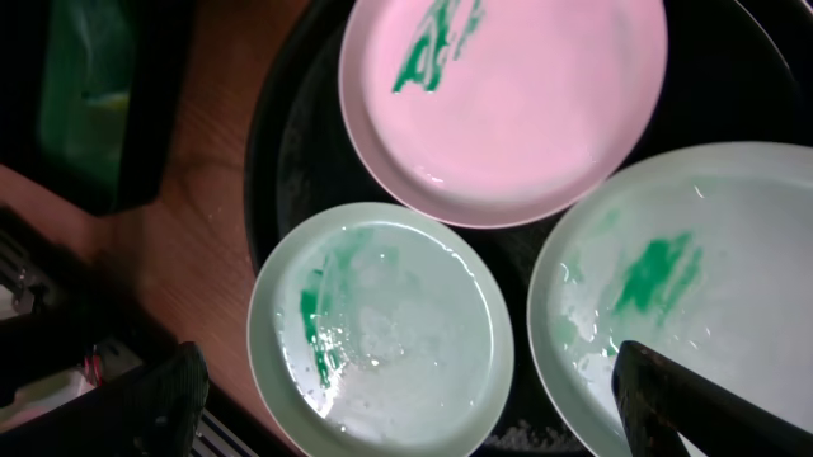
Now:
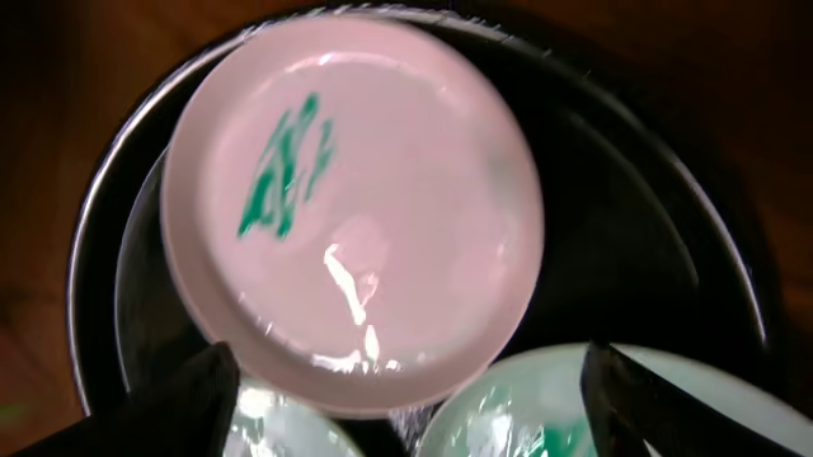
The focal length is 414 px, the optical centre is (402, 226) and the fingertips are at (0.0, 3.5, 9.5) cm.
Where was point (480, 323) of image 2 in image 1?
[598, 152]
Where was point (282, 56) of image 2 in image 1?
out of view
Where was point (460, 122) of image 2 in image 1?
out of view
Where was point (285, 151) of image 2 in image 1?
[440, 19]
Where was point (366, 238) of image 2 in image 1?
[502, 85]
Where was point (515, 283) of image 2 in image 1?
[633, 114]
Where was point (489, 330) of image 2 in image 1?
[606, 156]
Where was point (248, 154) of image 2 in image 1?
[409, 23]
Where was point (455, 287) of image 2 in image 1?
[576, 123]
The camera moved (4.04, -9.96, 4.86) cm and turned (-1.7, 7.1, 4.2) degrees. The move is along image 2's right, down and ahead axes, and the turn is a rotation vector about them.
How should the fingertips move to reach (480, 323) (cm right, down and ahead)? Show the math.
Same point in image 1: (598, 152)
Lens distortion: small
Corrected for the turn = (598, 152) rotated by (1.7, -7.1, -4.2) degrees = (533, 131)
Parallax in y = 131 - 323 = -192 px
Pixels from centre = 131 - 226 = -95 px
Depth = (focal length * move down - pixels from centre * move ahead) / parallax = (414 * (-9.96) - (-95) * 4.86) / (-192) = (-4123.44 - (-461.7)) / (-192) = -3661.74 / (-192) = 19.1 cm
Right of the camera = (x - centre x) * depth / focal length = (480 - 402) * 19.1 / 414 = 3.6 cm
Down from the camera = (y - centre y) * depth / focal length = (323 - 226) * 19.1 / 414 = 4.5 cm
Offset = (right, down, depth) - fingertips = (3.6, 4.5, 19.1) - (0.0, 3.5, 9.5) = (3.6, 1.0, 9.6) cm
Is that point where the fingertips would close? no
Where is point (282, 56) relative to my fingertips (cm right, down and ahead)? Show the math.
Same point in image 1: out of view, so can't triangulate
Depth by eye ≈ 17.5 cm
Right of the camera = (x - centre x) * depth / focal length = (282 - 402) * 17.5 / 414 = -5.1 cm
Down from the camera = (y - centre y) * depth / focal length = (56 - 226) * 17.5 / 414 = -7.2 cm
Offset = (right, down, depth) - fingertips = (-5.1, -7.2, 17.5) - (0.0, 3.5, 9.5) = (-5.1, -10.7, 8.0) cm
Is that point where the fingertips would close? no
